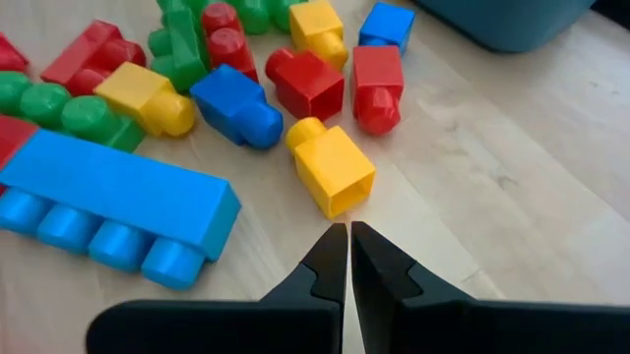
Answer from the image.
Measured from the gripper's fingertips, the farther of the long blue block @ (110, 205) and the yellow block @ (141, 96) is the yellow block.
The gripper is, relative to the red block @ (377, 85) in this image, on the left.
best vertical move in the frame to get closer to the red block @ (377, 85): up
